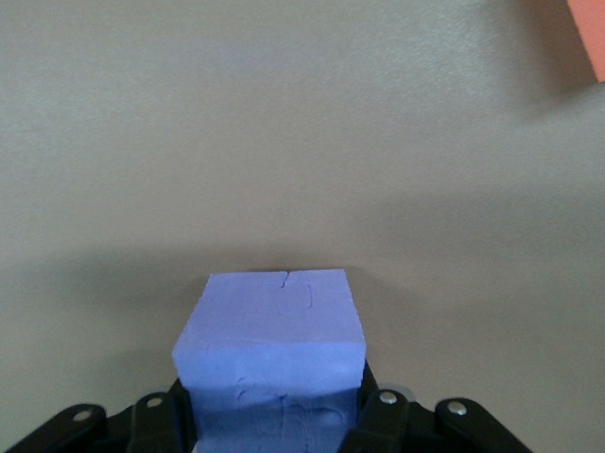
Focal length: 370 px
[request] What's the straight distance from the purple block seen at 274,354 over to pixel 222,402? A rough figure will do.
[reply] roughly 26 mm
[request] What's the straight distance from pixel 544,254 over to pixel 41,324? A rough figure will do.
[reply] roughly 261 mm
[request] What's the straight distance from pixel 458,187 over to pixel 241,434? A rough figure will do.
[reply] roughly 140 mm
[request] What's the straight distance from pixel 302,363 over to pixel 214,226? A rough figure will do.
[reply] roughly 87 mm
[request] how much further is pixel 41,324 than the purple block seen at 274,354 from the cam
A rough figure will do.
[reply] roughly 74 mm
